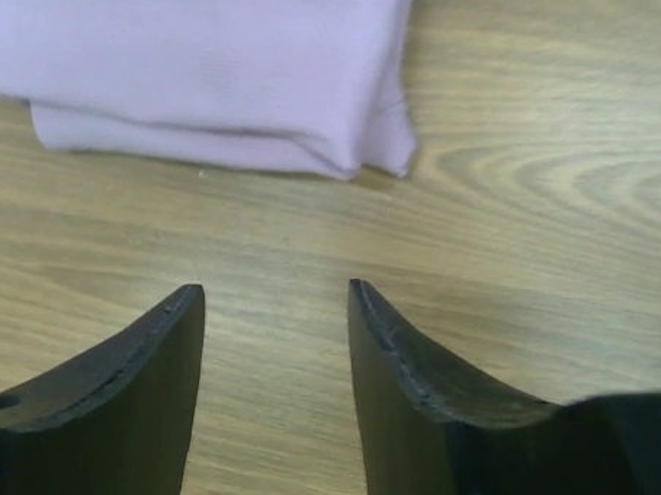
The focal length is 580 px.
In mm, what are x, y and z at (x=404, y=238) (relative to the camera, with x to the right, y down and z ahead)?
(29, -4, 228)

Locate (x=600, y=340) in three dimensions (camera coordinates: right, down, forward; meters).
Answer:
(0.099, 0.034, 0.218)

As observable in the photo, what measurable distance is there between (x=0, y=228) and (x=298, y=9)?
0.18 metres

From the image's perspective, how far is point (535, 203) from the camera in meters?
0.22

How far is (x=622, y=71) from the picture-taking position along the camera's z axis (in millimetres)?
207

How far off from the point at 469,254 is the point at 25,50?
19.4 cm

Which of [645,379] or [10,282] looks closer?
[645,379]

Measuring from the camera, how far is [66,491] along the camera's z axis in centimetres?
6.2

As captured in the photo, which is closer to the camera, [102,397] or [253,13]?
[102,397]

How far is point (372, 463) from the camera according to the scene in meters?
0.11

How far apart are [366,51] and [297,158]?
48mm

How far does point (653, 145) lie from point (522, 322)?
0.08 m

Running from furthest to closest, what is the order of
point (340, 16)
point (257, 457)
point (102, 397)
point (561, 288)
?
point (257, 457), point (561, 288), point (340, 16), point (102, 397)

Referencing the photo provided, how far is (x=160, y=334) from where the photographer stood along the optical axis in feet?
0.34

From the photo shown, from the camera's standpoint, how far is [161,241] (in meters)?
0.25

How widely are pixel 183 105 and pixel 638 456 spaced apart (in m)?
0.21

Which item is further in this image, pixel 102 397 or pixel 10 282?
pixel 10 282

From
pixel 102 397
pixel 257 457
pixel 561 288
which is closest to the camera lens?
pixel 102 397

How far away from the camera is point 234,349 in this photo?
247 millimetres

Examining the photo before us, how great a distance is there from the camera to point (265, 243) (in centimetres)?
24.0

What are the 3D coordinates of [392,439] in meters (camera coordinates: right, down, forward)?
(0.009, 0.029, 0.088)

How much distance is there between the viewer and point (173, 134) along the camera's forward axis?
0.23 m

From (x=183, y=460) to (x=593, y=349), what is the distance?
0.16m
